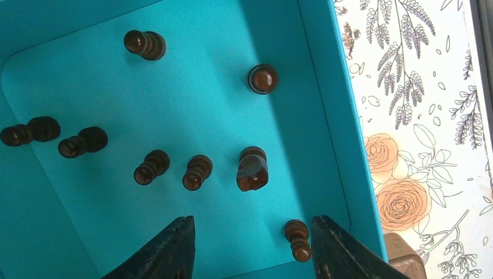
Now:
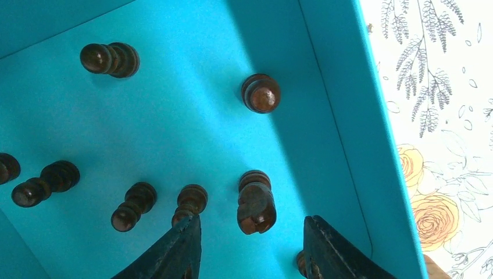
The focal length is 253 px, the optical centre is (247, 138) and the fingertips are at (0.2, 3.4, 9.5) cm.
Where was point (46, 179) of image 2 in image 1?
[83, 138]
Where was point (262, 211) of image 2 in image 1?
[257, 172]
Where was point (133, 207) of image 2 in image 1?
[152, 166]
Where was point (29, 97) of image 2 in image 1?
[75, 72]
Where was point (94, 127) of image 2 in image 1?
[124, 100]
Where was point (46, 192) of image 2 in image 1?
[83, 149]
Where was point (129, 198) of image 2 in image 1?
[148, 160]
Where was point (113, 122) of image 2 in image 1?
[140, 97]
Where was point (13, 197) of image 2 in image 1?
[59, 149]
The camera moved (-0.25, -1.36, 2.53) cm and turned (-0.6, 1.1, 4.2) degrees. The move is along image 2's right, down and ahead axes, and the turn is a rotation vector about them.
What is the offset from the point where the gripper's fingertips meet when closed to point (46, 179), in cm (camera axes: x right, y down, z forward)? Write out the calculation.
Match in image 1: (83, 138)
Lens distortion: small
Without the rotation = (83, 138) rotated by (0.6, -1.1, -4.2) degrees = (76, 148)
Parallax in y = 148 - 179 = -31 px
Pixels from centre = 148 - 138 = 10 px
Depth = (focal length * move down - pixels from centre * move ahead) / parallax = (253 * (-1.36) - 10 * 2.53) / (-31) = (-344.08 - 25.3) / (-31) = -369.38 / (-31) = 11.9 cm
Right of the camera = (x - centre x) * depth / focal length = (46 - 247) * 11.9 / 253 = -9.5 cm
Down from the camera = (y - centre y) * depth / focal length = (179 - 138) * 11.9 / 253 = 1.9 cm
From the fingertips = (right, down, depth) - fingertips = (-9.5, 1.9, 11.9) - (0.2, 3.4, 9.5) = (-9.7, -1.5, 2.4) cm
Between the fingers? no
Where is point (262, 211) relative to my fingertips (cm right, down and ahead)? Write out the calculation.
Match in image 1: (257, 172)
Lens distortion: small
Without the rotation = (257, 172) rotated by (0.6, -1.1, -4.2) degrees = (254, 169)
Parallax in y = 169 - 211 = -42 px
Pixels from centre = 169 - 138 = 31 px
Depth = (focal length * move down - pixels from centre * move ahead) / parallax = (253 * (-1.36) - 31 * 2.53) / (-42) = (-344.08 - 78.43) / (-42) = -422.51 / (-42) = 10.1 cm
Right of the camera = (x - centre x) * depth / focal length = (262 - 247) * 10.1 / 253 = 0.6 cm
Down from the camera = (y - centre y) * depth / focal length = (211 - 138) * 10.1 / 253 = 2.9 cm
From the fingertips = (right, down, depth) - fingertips = (0.6, 2.9, 10.1) - (0.2, 3.4, 9.5) = (0.4, -0.5, 0.6) cm
Between the fingers? maybe
